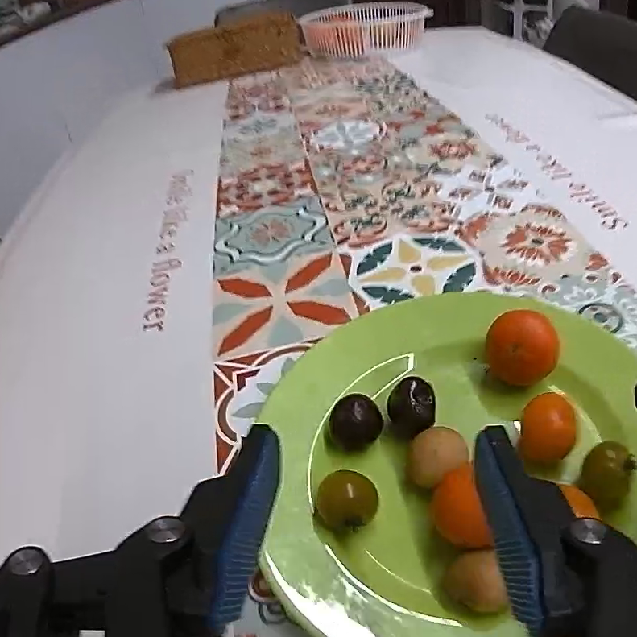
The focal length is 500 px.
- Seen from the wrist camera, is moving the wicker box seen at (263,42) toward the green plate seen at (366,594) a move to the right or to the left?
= right
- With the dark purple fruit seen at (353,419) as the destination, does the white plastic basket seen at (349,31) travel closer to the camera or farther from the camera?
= closer
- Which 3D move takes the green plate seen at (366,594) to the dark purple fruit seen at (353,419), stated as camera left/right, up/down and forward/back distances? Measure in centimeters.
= left: 0.7, up: 6.5, forward: 5.2
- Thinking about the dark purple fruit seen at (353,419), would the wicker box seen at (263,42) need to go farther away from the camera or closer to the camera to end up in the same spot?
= closer
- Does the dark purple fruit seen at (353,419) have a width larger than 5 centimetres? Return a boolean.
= False
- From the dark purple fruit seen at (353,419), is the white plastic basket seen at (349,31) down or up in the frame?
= up
